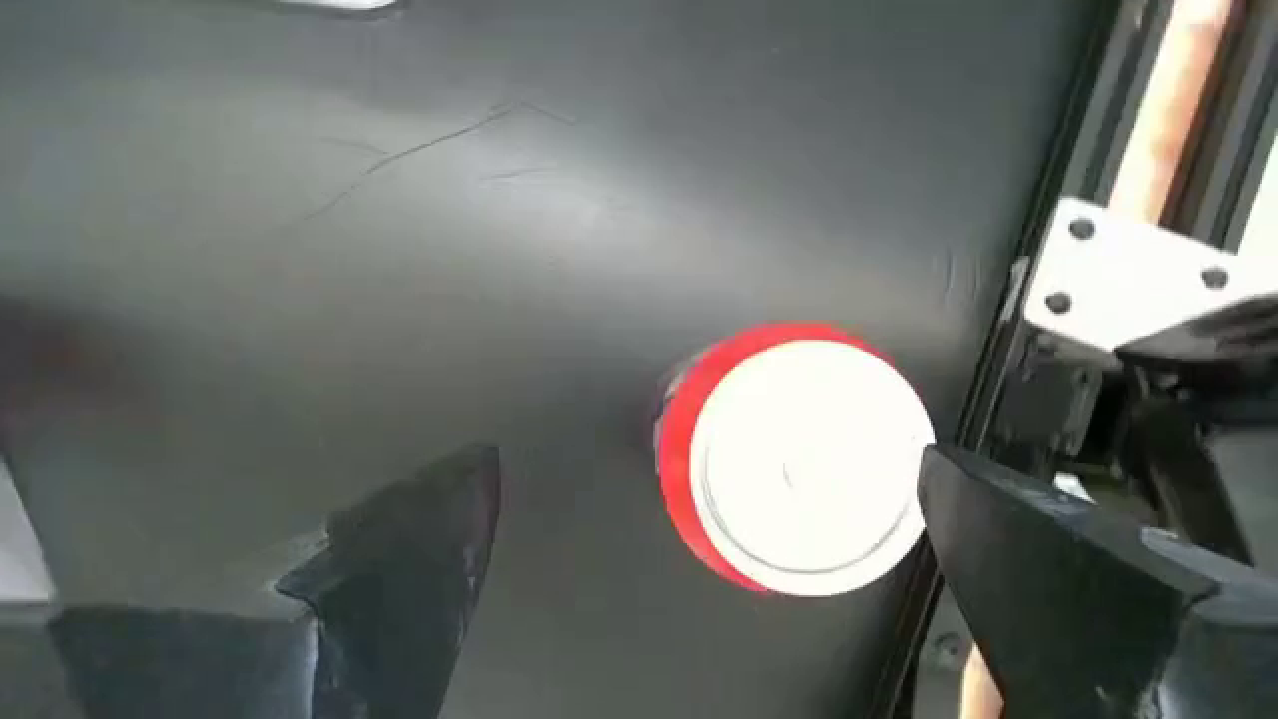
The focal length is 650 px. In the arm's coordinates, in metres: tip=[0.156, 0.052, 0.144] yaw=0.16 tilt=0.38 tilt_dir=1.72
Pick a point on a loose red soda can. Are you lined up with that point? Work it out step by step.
Loose red soda can: at (793, 490)
Spot straight below the gripper: (700, 459)
Offset right in the image ~ 0.017 m
Offset up in the image ~ -0.006 m
Image right, in the arm's axes = (cos(yaw), sin(yaw)) = (cos(0.16), sin(0.16)) = (0.987, 0.159)
Image up, in the arm's axes = (-sin(yaw), cos(yaw)) = (-0.159, 0.987)
Move = offset right * image right + offset up * image up = 0.017 * (0.987, 0.159) + (-0.006) * (-0.159, 0.987) = (0.018, -0.003) m
Target = tip + move = (0.156, 0.052) + (0.018, -0.003) = (0.174, 0.049) m
Length of the move = sqrt(0.018**2 + (-0.003)**2) = 0.018 m
Lined up (within 0.02 m)? 0.018 < 0.02, so yes
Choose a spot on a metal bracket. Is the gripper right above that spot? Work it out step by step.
Metal bracket: at (1129, 260)
Spot straight below the gripper: (700, 459)
Offset right in the image ~ 0.169 m
Offset up in the image ~ 0.060 m
Image right, in the arm's axes = (cos(yaw), sin(yaw)) = (cos(0.16), sin(0.16)) = (0.987, 0.159)
Image up, in the arm's axes = (-sin(yaw), cos(yaw)) = (-0.159, 0.987)
Move = offset right * image right + offset up * image up = 0.169 * (0.987, 0.159) + 0.060 * (-0.159, 0.987) = (0.157, 0.086) m
Target = tip + move = (0.156, 0.052) + (0.157, 0.086) = (0.313, 0.138) m
Length of the move = sqrt(0.157**2 + 0.086**2) = 0.179 m
Lined up (within 0.02 m)? 0.179 >= 0.02, so no
